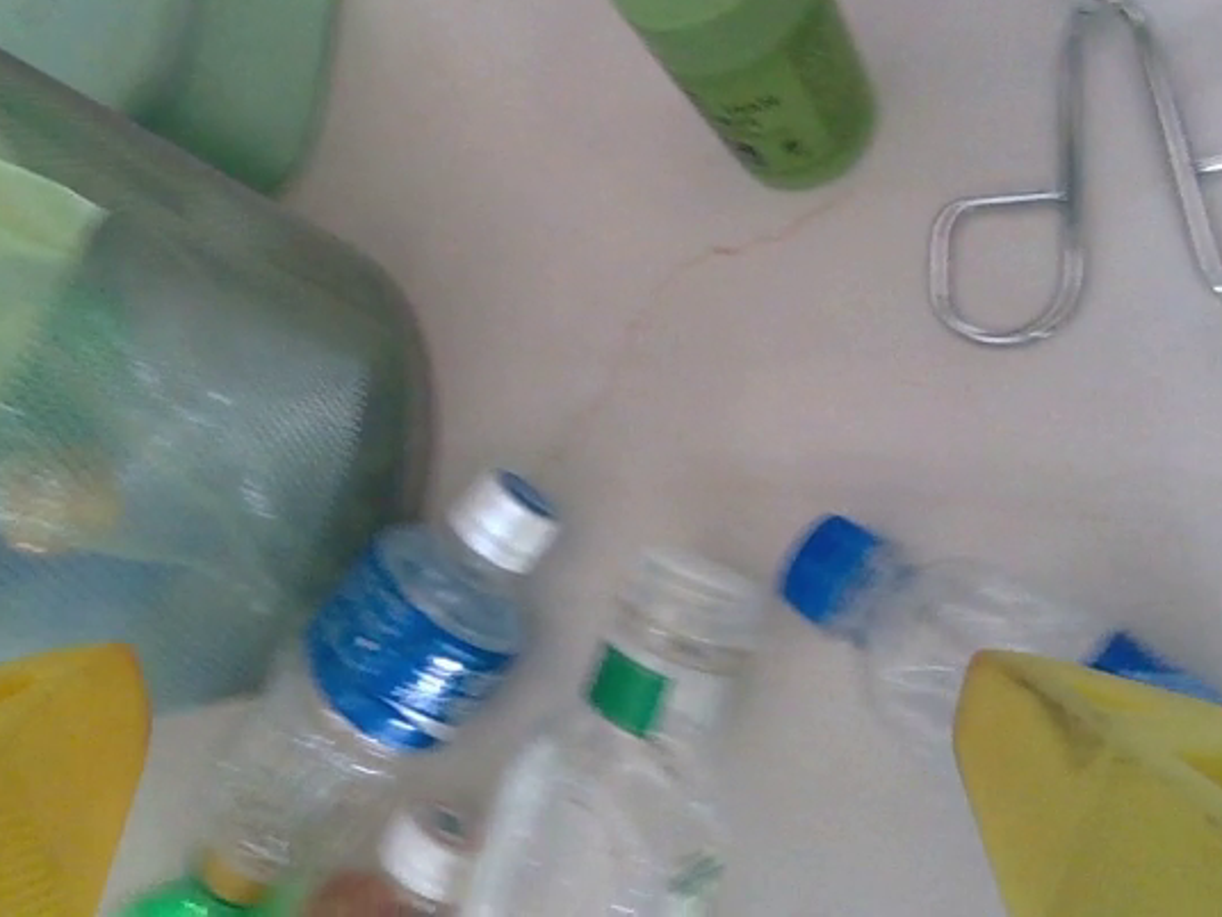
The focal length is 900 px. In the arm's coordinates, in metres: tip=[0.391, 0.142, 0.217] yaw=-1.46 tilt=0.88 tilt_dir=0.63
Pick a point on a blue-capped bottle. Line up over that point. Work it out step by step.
Blue-capped bottle: pixel (910, 621)
Where the gripper would land: (876, 647)
Error right in the picture ≈ 0.010 m
Error up in the picture ≈ 0.007 m
Picture right, in the arm's axes = (cos(yaw), sin(yaw)) = (cos(-1.46), sin(-1.46)) = (0.111, -0.994)
Picture up, in the arm's axes = (-sin(yaw), cos(yaw)) = (0.994, 0.111)
Move = error right · picture right + error up · picture up = 0.010 · (0.111, -0.994) + 0.007 · (0.994, 0.111) = (0.008, -0.009) m
Target = tip + move = (0.391, 0.142) + (0.008, -0.009) = (0.399, 0.133) m
Distance to move = √(0.008² + (-0.009)²) = 0.012 m
Lined up to begin with (within 0.02 m)? 0.012 < 0.02, so yes
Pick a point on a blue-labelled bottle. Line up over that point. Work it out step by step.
Blue-labelled bottle: pixel (395, 644)
Where the gripper would land: (876, 647)
Error right in the picture ≈ -0.141 m
Error up in the picture ≈ -0.001 m
Picture right, in the arm's axes = (cos(yaw), sin(yaw)) = (cos(-1.46), sin(-1.46)) = (0.111, -0.994)
Picture up, in the arm's axes = (-sin(yaw), cos(yaw)) = (0.994, 0.111)
Move = error right · picture right + error up · picture up = -0.141 · (0.111, -0.994) + (-0.001) · (0.994, 0.111) = (-0.017, 0.140) m
Target = tip + move = (0.391, 0.142) + (-0.017, 0.140) = (0.374, 0.282) m
Distance to move = √((-0.017)² + 0.140²) = 0.141 m
Lined up to begin with (within 0.02 m)? 0.141 ≥ 0.02, so no
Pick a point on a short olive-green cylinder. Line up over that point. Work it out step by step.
Short olive-green cylinder: pixel (739, 14)
Where the gripper would land: (876, 647)
Error right in the picture ≈ -0.005 m
Error up in the picture ≈ 0.147 m
Picture right, in the arm's axes = (cos(yaw), sin(yaw)) = (cos(-1.46), sin(-1.46)) = (0.111, -0.994)
Picture up, in the arm's axes = (-sin(yaw), cos(yaw)) = (0.994, 0.111)
Move = error right · picture right + error up · picture up = -0.005 · (0.111, -0.994) + 0.147 · (0.994, 0.111) = (0.146, 0.021) m
Target = tip + move = (0.391, 0.142) + (0.146, 0.021) = (0.537, 0.163) m
Distance to move = √(0.146² + 0.021²) = 0.148 m
Lined up to begin with (within 0.02 m)? 0.148 ≥ 0.02, so no
